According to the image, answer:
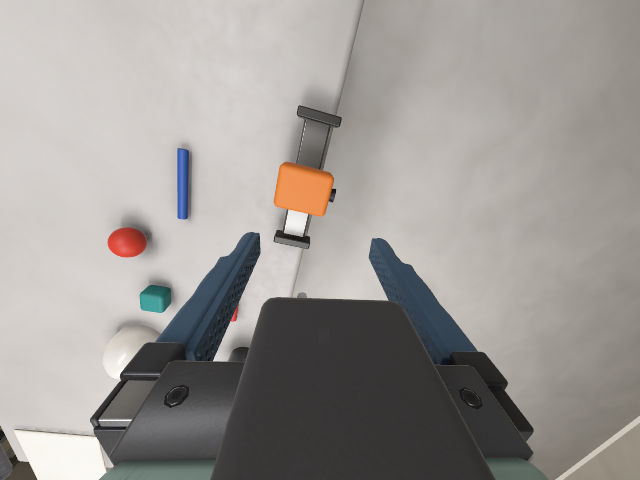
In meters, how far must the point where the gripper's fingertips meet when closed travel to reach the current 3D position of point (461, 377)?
0.121

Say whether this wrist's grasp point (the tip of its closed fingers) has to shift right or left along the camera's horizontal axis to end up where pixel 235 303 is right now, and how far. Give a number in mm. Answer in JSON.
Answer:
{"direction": "left", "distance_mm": 38}

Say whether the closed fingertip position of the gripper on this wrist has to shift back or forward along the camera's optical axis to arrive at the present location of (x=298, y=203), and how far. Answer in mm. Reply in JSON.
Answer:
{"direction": "forward", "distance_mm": 186}

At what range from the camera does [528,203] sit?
129.8cm

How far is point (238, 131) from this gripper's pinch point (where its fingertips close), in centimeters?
33.4

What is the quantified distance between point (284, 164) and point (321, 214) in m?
0.094

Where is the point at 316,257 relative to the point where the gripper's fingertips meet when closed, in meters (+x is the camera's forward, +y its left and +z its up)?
(1.223, 0.018, -0.103)

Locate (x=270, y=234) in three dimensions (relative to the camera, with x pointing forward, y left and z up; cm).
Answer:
(48.2, 10.5, 1.2)

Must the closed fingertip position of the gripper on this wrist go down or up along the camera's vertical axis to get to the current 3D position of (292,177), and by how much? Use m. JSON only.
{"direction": "up", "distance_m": 0.097}

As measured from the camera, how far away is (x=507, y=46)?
3.279ft

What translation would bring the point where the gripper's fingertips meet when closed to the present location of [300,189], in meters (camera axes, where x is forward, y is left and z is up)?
(0.178, 0.027, 0.081)

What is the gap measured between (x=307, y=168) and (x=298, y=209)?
0.211 ft

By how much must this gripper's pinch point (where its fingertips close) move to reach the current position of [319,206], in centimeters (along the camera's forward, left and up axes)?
(18.9, -0.2, 5.7)

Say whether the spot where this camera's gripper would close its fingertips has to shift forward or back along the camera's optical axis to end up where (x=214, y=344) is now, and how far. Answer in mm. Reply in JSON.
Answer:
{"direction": "back", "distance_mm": 82}

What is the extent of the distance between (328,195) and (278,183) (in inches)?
3.08

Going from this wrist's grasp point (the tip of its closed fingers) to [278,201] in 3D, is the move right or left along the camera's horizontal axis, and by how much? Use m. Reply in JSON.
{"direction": "left", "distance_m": 0.061}

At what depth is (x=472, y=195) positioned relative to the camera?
4.158ft

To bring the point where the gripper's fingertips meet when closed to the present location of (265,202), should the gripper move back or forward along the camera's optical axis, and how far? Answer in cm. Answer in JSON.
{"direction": "forward", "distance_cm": 28.5}

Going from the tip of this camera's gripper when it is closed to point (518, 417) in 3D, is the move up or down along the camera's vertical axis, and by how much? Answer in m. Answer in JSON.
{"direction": "down", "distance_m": 0.043}

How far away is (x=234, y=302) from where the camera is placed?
0.109 meters
